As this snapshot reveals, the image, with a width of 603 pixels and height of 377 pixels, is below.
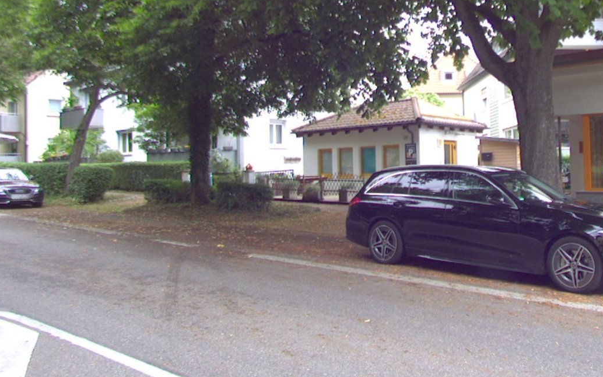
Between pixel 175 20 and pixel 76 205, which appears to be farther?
pixel 76 205

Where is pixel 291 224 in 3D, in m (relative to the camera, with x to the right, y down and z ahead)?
(-0.20, 0.86, 14.65)

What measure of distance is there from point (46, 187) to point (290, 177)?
9.61 m

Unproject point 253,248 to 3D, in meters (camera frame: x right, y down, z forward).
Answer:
(-0.81, 1.02, 10.57)

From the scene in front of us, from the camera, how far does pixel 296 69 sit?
1608 cm

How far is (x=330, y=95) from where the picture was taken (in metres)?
17.3

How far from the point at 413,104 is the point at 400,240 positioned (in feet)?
48.9

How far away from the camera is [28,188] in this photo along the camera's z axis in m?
21.9

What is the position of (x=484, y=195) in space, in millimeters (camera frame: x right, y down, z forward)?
(2722, 112, 8404)

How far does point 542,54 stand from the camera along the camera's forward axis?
9.41 metres

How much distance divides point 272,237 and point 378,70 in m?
6.44

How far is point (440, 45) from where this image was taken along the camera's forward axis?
14.9 meters

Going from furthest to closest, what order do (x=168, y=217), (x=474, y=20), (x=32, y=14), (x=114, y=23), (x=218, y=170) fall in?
(x=218, y=170) → (x=168, y=217) → (x=114, y=23) → (x=32, y=14) → (x=474, y=20)

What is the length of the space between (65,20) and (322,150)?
37.9 ft

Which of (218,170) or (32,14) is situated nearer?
(32,14)

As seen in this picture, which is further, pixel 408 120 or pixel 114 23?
pixel 408 120

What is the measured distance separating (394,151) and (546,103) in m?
12.2

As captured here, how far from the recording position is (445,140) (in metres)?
21.7

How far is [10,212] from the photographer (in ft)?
69.4

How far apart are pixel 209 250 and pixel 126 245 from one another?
1.83m

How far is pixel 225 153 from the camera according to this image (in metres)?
27.7

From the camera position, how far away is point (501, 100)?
30174 mm

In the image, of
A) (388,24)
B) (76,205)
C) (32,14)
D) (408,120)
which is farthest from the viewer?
(76,205)
